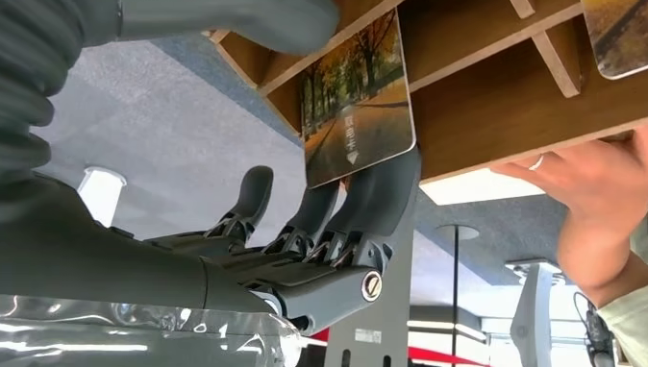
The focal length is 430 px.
Query: Give me the depth of the card at (357, 113). (in mm) A rough figure will do.
Result: 154 mm.
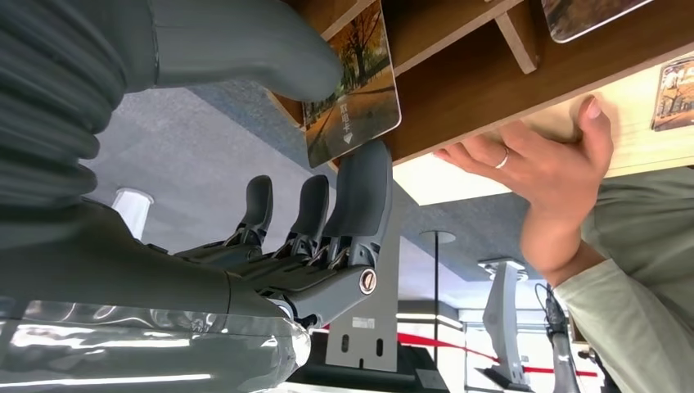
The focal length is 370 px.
Query: Give me the depth of the spot at (392, 37). (in mm) A rough figure will do.
Result: 148 mm.
